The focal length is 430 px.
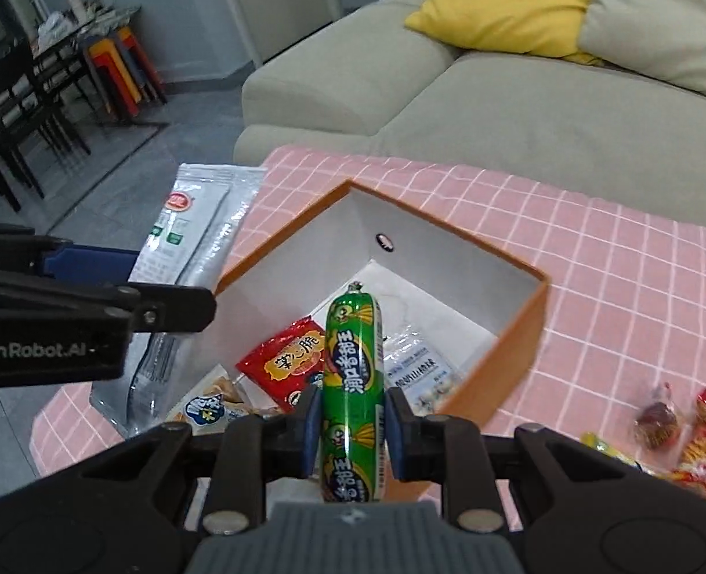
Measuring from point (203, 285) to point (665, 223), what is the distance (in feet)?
1.698

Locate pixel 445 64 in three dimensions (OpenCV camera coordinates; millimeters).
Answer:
(198, -478, 831)

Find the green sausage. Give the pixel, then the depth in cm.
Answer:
[353,385], 13.7 cm

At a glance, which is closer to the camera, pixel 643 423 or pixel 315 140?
pixel 643 423

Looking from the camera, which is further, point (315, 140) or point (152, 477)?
point (315, 140)

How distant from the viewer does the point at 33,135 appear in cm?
273.6

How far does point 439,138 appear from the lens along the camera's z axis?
64.0cm

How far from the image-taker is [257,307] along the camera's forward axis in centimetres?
39.9

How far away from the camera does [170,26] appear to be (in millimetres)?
1955

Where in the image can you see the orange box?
[521,343]

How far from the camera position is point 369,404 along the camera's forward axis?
0.135 m

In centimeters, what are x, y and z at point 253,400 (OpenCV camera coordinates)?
(-9.5, 10.8, 39.8)

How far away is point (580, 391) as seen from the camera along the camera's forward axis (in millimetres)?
337

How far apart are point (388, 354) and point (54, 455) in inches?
16.94

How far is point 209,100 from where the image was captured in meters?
2.062

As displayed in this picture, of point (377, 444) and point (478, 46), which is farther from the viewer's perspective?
point (478, 46)

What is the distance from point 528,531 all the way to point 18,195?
3.172 m

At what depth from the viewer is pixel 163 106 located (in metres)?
2.229

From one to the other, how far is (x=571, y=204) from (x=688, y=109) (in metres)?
0.374
